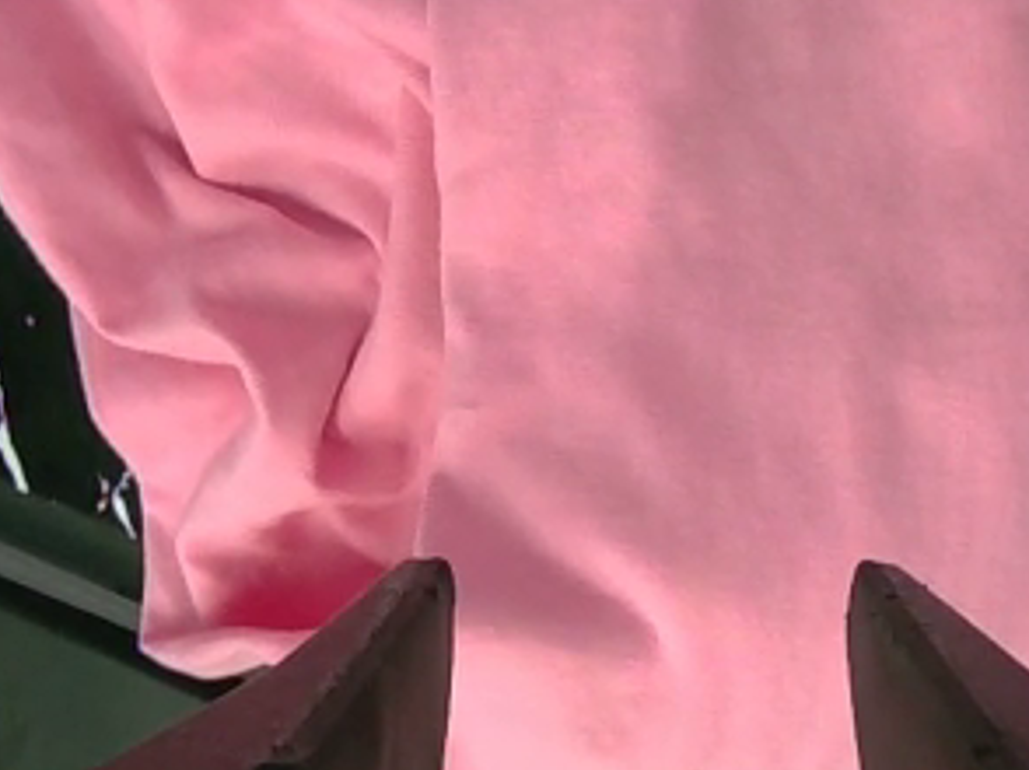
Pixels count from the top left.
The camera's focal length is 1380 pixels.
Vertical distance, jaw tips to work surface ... 10.9 cm
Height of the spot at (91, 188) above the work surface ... 2.5 cm
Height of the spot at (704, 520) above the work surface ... 5.0 cm
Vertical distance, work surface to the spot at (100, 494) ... 0.0 cm
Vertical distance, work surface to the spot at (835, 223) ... 2.9 cm
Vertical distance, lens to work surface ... 22.4 cm
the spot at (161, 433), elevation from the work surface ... 2.0 cm
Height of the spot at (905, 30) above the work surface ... 2.0 cm
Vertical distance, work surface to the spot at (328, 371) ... 1.9 cm
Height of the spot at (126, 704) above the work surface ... 0.0 cm
